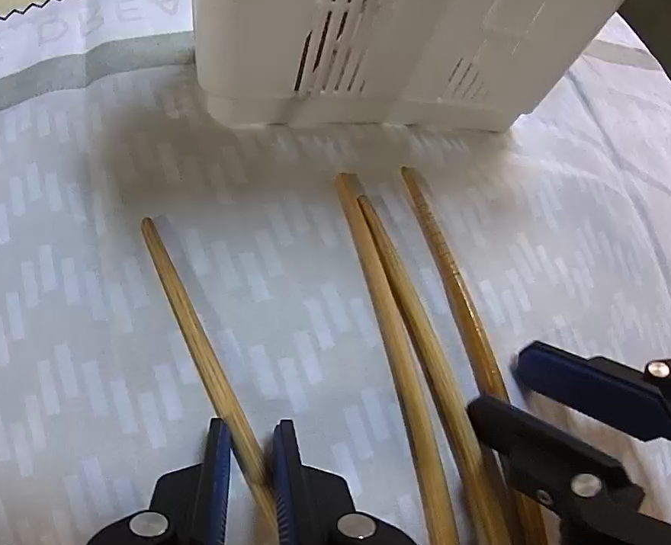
<question>From where the camera is, is the spot at pixel (136, 469) the more distant one compared to the spot at pixel (15, 63)? (Y/N)</question>
<answer>N.</answer>
<question>Camera-to-spot at pixel (621, 491) range?</question>
<answer>Its depth is about 90 millimetres.</answer>
<question>distance camera the spot at pixel (139, 277)</question>
<answer>Roughly 134 millimetres.</answer>
<question>What depth would a depth sensor at the camera report for the spot at pixel (328, 364)?</question>
<answer>That's 138 millimetres.</answer>
